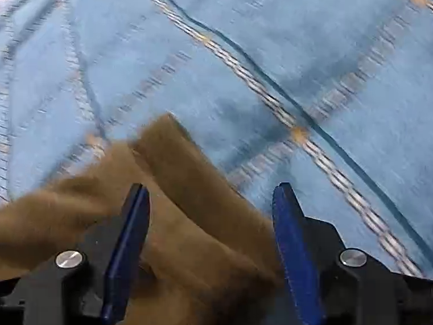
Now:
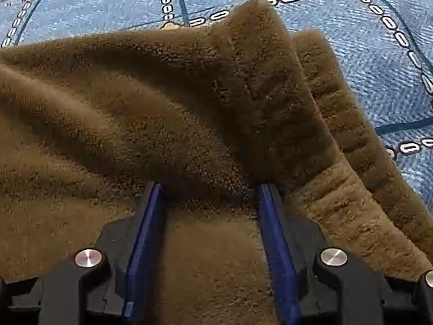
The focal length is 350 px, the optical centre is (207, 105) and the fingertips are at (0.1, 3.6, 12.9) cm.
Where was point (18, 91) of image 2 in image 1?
[16, 234]
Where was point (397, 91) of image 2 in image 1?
[244, 120]
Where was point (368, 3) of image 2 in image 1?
[217, 47]
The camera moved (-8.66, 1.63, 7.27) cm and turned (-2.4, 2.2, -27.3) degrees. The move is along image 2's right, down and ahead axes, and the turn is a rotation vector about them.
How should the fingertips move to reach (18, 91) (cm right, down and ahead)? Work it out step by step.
Same point in image 1: (16, 234)
Lens distortion: too large to triangulate
Depth ~ 13.4 cm
Right of the camera ~ -8.1 cm
Down from the camera ~ -0.6 cm
Offset = (right, down, depth) - fingertips = (-8.1, -0.6, 13.4) - (0.1, 3.6, 12.9) = (-8.2, -4.2, 0.5) cm
Between the fingers? no
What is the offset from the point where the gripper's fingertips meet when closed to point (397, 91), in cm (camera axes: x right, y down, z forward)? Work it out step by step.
Same point in image 1: (244, 120)
Lens distortion: too large to triangulate
Depth ~ 16.1 cm
Right of the camera ~ 9.8 cm
Down from the camera ~ -0.7 cm
Offset = (right, down, depth) - fingertips = (9.8, -0.7, 16.1) - (0.1, 3.6, 12.9) = (9.7, -4.3, 3.2) cm
Between the fingers? no
